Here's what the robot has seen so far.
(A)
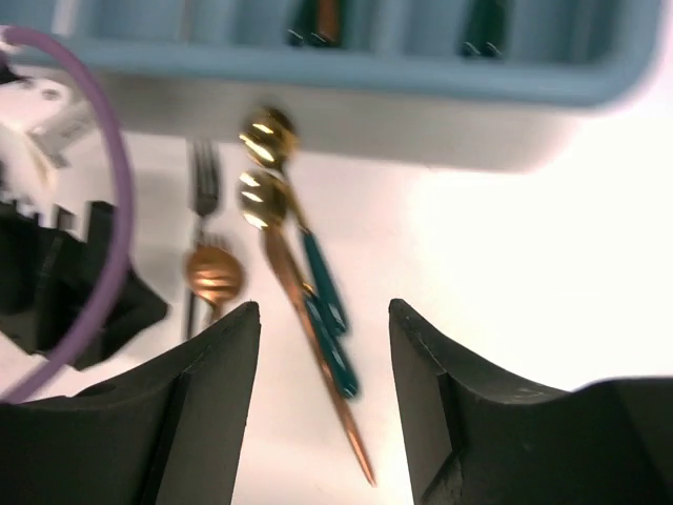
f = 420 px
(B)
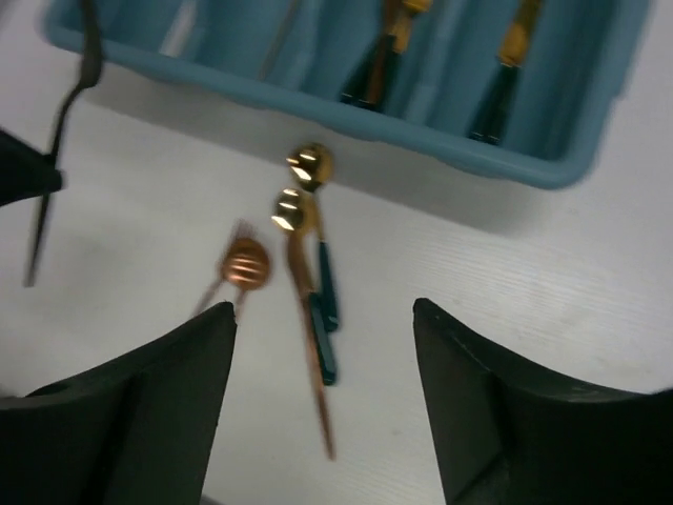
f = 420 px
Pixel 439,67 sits 349 mm from the camera.
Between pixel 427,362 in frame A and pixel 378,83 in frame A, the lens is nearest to pixel 427,362 in frame A.
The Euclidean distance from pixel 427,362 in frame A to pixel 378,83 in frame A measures 179 mm.
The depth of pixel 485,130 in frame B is 380 mm.
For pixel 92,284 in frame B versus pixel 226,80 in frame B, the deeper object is pixel 92,284 in frame B.
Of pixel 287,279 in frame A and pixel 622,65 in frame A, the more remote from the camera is pixel 287,279 in frame A.
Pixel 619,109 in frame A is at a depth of 278 mm.
